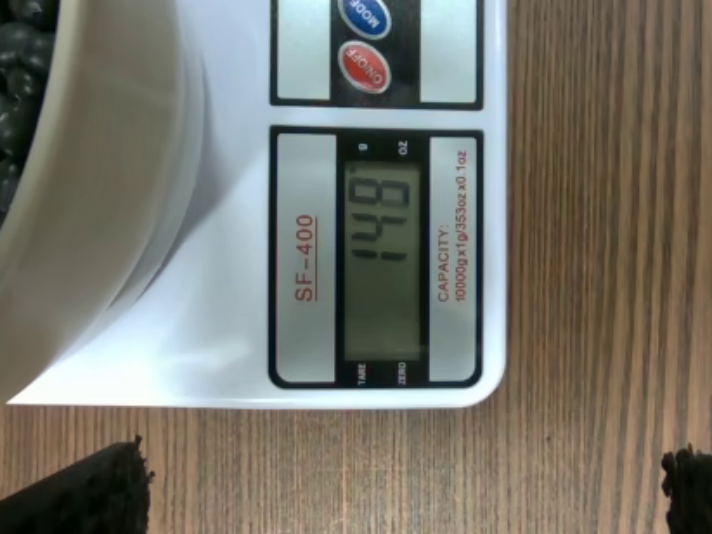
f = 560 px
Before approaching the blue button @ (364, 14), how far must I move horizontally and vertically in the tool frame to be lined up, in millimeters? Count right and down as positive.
(-15, -70)
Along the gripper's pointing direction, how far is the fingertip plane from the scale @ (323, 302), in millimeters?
58
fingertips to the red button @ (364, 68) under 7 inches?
yep
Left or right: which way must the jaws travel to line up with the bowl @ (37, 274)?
left
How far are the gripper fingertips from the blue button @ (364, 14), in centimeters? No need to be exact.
12
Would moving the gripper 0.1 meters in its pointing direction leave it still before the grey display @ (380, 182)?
nope
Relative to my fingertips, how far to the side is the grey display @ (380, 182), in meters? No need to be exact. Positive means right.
-0.01
